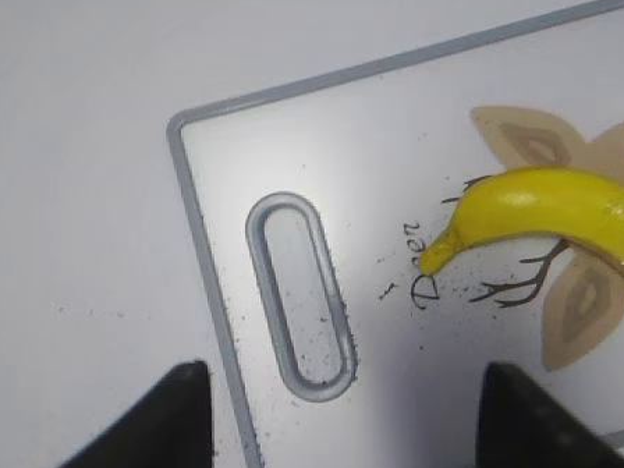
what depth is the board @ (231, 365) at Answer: about 36.2 cm
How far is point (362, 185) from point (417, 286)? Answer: about 6.0 cm
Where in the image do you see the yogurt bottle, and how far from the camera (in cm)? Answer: not in view
